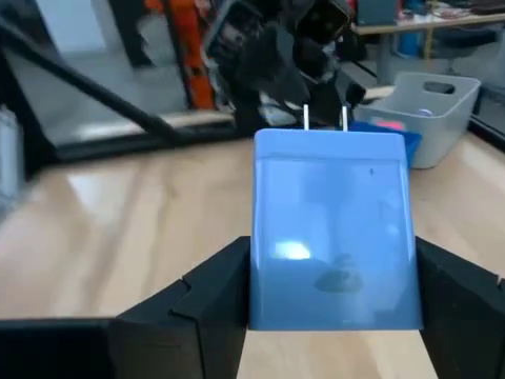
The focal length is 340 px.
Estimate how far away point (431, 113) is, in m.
0.614
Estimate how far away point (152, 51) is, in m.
2.475
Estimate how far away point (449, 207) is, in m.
0.402
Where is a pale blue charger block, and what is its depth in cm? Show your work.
Position in the image: (335, 225)
Opposite edges: (335, 130), (335, 330)
Span in pixels = 330 - 130 = 200 px
Real span: about 5.2 cm
Depth = focal length * real span / span in pixels = 340 * 5.2 / 200 = 8.8 cm
